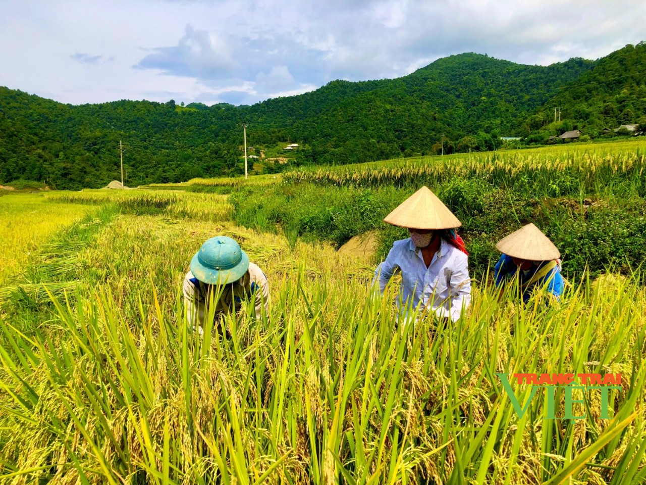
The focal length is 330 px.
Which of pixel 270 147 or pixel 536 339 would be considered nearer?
pixel 536 339

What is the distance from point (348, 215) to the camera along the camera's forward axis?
905 cm

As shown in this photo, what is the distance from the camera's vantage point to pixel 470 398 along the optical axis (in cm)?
104

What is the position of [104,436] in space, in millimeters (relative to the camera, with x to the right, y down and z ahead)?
(-753, 666, 1146)

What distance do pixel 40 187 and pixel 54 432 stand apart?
50.0 metres

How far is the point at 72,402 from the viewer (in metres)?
1.25

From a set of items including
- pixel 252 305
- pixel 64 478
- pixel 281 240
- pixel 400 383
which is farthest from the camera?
pixel 281 240

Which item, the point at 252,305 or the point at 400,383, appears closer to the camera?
the point at 400,383

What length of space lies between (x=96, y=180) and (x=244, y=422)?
210 feet

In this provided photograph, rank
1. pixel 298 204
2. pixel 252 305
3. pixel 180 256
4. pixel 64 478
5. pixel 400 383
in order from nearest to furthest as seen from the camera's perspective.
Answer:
pixel 64 478 → pixel 400 383 → pixel 252 305 → pixel 180 256 → pixel 298 204

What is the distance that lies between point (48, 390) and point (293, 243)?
6696mm

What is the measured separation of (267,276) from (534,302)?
3501 mm

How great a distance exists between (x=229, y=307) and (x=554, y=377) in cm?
196

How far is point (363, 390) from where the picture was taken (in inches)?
45.3

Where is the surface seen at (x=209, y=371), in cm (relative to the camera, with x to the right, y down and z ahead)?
(-42, 48, 125)

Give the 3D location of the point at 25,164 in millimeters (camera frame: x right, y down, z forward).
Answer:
(-44098, -11502, 49438)

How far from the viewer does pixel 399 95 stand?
7488 centimetres

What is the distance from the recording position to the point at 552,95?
69.1 metres

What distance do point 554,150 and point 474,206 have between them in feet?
37.5

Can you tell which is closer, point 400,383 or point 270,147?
point 400,383

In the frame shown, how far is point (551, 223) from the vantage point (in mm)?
5863

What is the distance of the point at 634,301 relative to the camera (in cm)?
255

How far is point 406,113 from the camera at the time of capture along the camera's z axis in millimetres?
64375
